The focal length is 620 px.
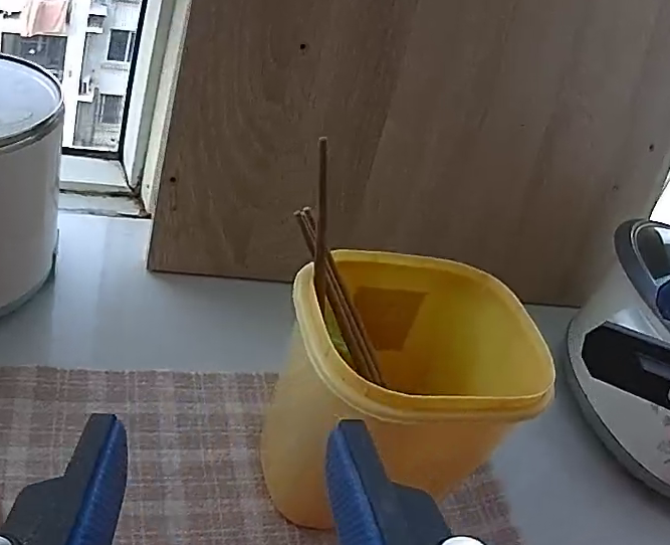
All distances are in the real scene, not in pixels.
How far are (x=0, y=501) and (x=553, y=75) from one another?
1.817ft

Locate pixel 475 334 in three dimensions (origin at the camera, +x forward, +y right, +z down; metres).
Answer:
(0.393, 0.092, 0.039)

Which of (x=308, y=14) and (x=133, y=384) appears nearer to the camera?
(x=133, y=384)

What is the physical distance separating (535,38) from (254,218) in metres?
0.298

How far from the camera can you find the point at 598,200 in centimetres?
62.6

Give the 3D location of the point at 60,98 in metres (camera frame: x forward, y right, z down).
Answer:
(0.379, -0.183, -0.120)

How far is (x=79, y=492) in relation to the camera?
0.088 metres

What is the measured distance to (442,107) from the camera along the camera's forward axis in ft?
1.679

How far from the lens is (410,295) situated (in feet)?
1.268

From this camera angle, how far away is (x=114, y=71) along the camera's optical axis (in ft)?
1.746

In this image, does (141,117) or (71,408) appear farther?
(141,117)

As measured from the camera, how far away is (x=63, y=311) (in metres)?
0.433

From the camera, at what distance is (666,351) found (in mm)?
171

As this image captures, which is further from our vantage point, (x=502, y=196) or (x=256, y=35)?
(x=502, y=196)

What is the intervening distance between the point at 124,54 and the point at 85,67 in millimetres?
38

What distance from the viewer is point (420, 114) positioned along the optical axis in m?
0.509

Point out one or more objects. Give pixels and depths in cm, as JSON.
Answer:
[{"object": "pale worktop", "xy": [121, 287], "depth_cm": 47.8}]

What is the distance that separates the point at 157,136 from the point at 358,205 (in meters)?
0.188
